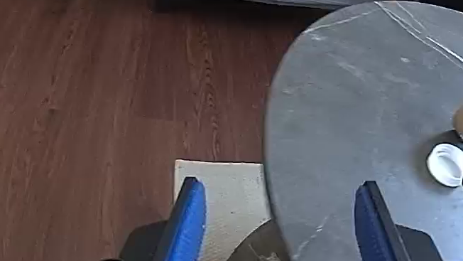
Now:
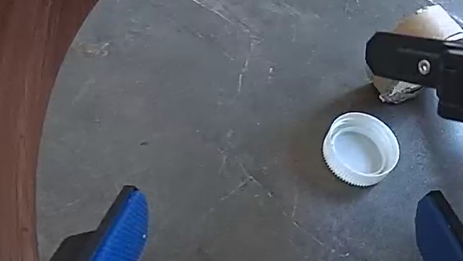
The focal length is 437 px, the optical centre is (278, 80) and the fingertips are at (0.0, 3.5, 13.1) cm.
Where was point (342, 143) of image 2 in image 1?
[439, 160]
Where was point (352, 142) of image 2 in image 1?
[444, 160]
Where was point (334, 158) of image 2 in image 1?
[435, 167]
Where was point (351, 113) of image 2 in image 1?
[444, 144]
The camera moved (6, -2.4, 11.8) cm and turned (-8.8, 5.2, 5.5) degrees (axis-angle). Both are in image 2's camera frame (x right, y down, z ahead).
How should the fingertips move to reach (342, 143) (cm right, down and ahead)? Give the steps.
Same point in image 1: (439, 160)
Lens distortion: too large to triangulate
Depth by eye ≈ 17.9 cm
Right of the camera = (x − centre x) × depth ÷ focal length = (342 − 278) × 17.9 ÷ 437 = 2.6 cm
Down from the camera = (y − centre y) × depth ÷ focal length = (143 − 80) × 17.9 ÷ 437 = 2.6 cm
Offset = (right, down, depth) − fingertips = (2.6, 2.6, 17.9) − (0.0, 3.5, 13.1) = (2.6, -0.9, 4.8) cm
Between the fingers? no
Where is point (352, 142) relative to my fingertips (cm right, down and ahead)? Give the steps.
Same point in image 1: (444, 160)
Lens distortion: too large to triangulate
Depth by eye ≈ 18.0 cm
Right of the camera = (x − centre x) × depth ÷ focal length = (352 − 278) × 18.0 ÷ 437 = 3.0 cm
Down from the camera = (y − centre y) × depth ÷ focal length = (142 − 80) × 18.0 ÷ 437 = 2.6 cm
Offset = (right, down, depth) − fingertips = (3.0, 2.6, 18.0) − (0.0, 3.5, 13.1) = (3.0, -0.9, 4.9) cm
Between the fingers? no
